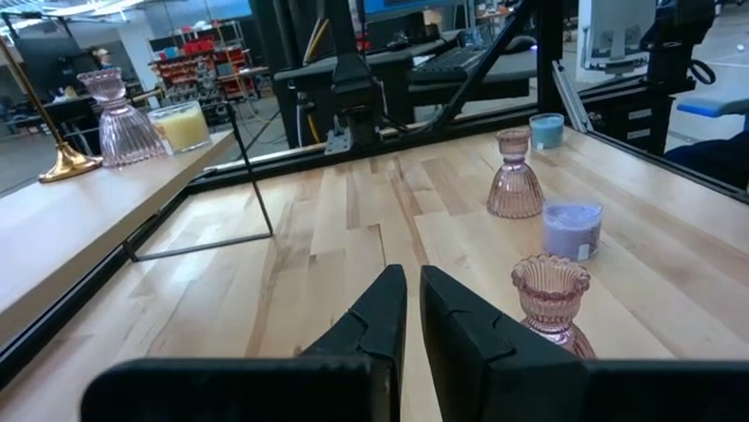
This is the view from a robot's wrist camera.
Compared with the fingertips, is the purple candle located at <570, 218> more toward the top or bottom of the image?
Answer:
The purple candle located at <570, 218> is closer to the top edge than the fingertips.
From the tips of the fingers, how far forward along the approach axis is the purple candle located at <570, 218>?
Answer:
The gripper's remaining advance to be level with the purple candle located at <570, 218> is 217 millimeters.
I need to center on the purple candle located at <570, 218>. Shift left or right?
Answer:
Relative to the gripper, the purple candle located at <570, 218> is on the right.
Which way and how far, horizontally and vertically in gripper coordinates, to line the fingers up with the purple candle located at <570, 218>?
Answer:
The sideways and vertical offset from the gripper's axis to the purple candle located at <570, 218> is 160 millimeters right and 63 millimeters down.
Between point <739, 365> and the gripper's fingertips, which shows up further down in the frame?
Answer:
Point <739, 365> is further down in the frame.
